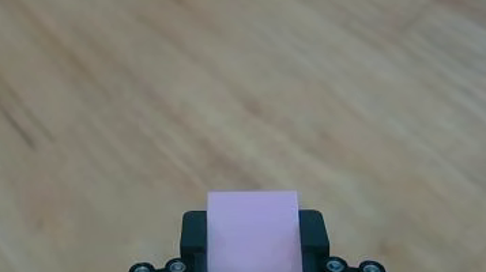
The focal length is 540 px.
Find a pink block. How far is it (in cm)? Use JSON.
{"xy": [255, 242], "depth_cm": 16.8}
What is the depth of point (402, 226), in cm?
20.5
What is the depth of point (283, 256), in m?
0.165
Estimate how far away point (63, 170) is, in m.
0.230
